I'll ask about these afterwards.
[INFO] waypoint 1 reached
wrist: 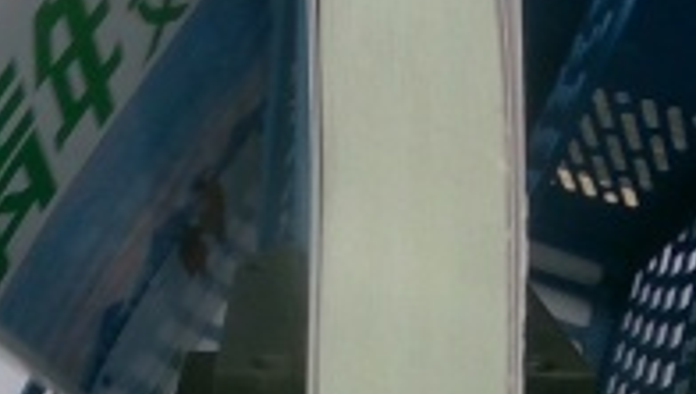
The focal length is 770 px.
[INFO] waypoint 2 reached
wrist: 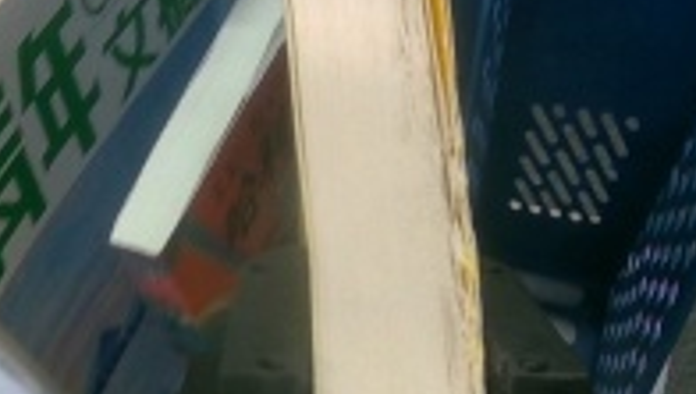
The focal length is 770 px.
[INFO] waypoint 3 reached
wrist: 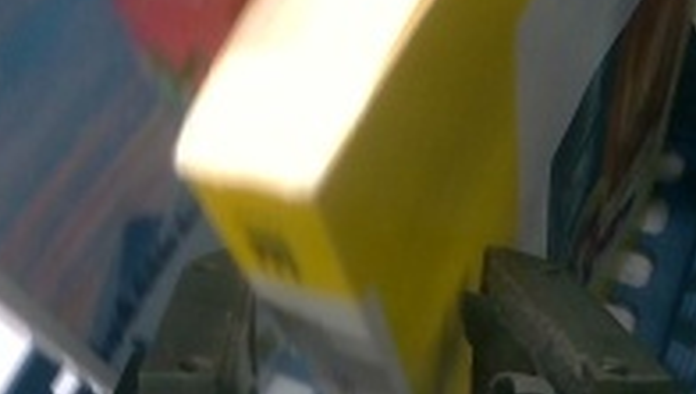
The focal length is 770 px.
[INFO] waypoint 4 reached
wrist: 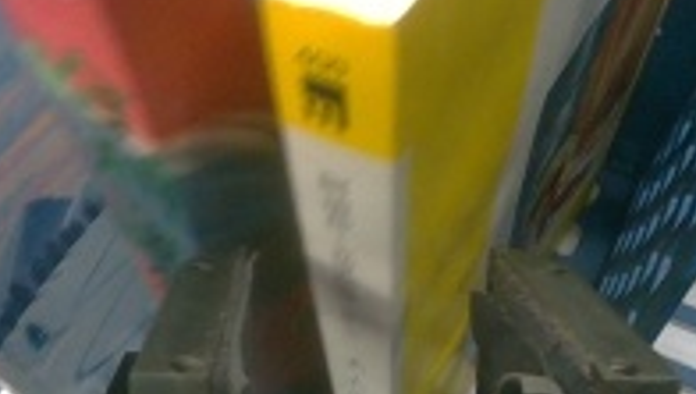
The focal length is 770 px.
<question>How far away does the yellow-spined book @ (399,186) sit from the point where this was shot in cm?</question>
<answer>8.8</answer>
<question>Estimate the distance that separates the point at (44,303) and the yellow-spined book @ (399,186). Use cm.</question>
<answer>13.9</answer>
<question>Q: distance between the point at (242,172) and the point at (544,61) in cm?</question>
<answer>5.1</answer>
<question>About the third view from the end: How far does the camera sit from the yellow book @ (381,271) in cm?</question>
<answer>8.5</answer>
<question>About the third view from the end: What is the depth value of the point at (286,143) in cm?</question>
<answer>26.5</answer>
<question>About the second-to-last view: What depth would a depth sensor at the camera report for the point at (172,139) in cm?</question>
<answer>19.4</answer>
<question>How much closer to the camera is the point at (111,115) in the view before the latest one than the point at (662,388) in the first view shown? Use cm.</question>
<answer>14.3</answer>
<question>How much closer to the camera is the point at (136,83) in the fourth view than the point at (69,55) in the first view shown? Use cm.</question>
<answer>14.6</answer>
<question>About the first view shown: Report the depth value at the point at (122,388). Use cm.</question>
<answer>33.7</answer>
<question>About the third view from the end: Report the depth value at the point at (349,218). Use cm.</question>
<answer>8.8</answer>
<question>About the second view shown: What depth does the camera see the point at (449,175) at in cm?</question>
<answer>9.1</answer>
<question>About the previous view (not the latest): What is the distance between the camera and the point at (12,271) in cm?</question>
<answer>15.8</answer>
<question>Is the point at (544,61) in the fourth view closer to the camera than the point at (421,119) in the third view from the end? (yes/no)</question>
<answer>No.</answer>
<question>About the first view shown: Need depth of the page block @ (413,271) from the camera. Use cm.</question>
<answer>7.3</answer>
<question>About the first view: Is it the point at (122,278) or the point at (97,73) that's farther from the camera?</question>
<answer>point at (122,278)</answer>
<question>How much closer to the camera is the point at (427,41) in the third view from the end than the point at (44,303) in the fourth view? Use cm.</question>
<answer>9.5</answer>
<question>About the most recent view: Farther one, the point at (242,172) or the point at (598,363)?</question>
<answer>point at (242,172)</answer>
